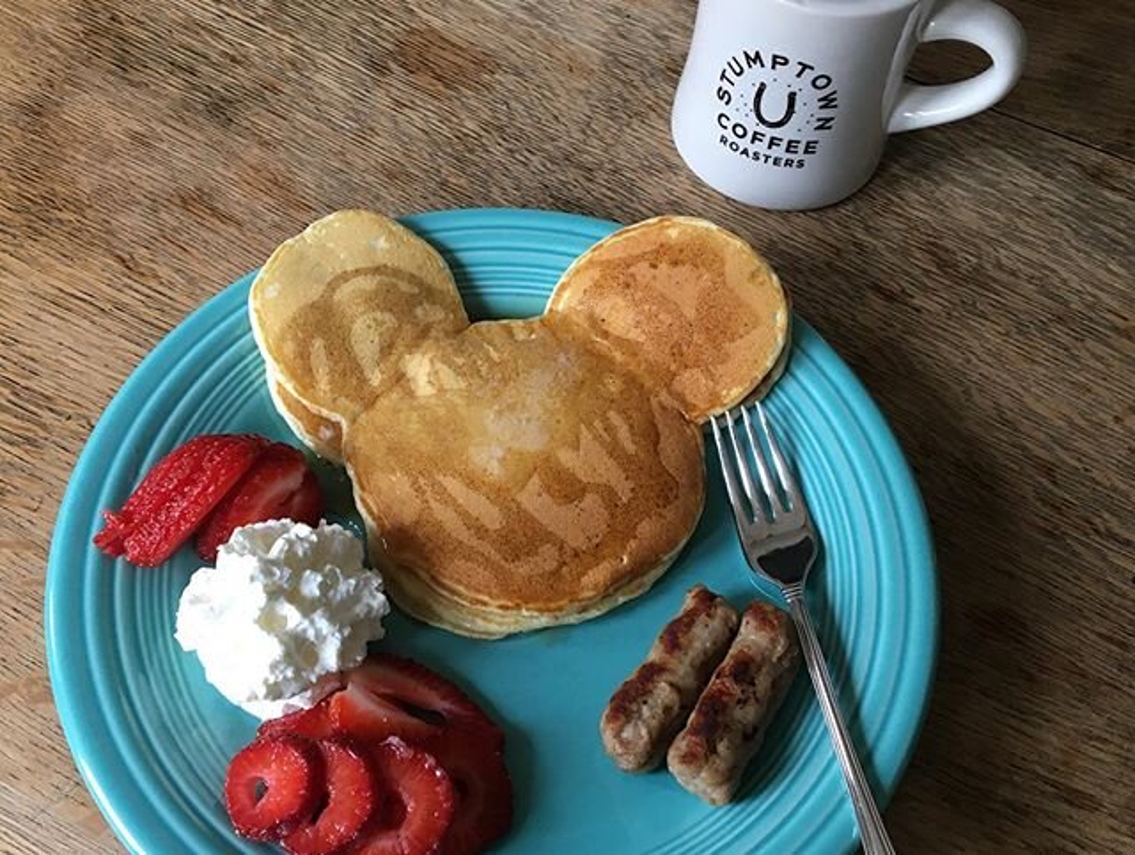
**Find the true width of the pancake ear seen at x=348, y=314. Answer in meters.**
0.073 m

**How big is the strawberry wedge seen at x=178, y=497 along its longest side, in meters?**
0.057 m

**width of the large round pancake seen at x=522, y=478, in meters?**
0.113 m

**how long is the breakfast sausage link seen at x=736, y=706
Answer in meters.**
0.060 m

**width of the whipped cream dollop seen at x=282, y=614, in meters?**
0.057 m

